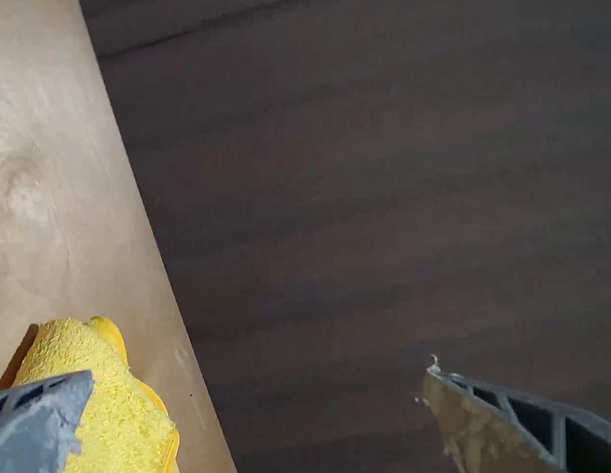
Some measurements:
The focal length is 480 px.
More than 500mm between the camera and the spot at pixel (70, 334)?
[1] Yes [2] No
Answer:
2
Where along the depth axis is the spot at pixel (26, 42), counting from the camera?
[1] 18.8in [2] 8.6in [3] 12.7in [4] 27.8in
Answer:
3
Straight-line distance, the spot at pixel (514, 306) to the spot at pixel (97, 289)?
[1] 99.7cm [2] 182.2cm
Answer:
1
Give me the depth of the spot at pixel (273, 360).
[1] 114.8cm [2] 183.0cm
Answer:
1
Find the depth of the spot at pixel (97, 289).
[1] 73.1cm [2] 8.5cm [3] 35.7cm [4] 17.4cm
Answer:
3
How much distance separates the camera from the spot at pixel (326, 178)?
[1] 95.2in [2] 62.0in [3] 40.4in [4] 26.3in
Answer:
3
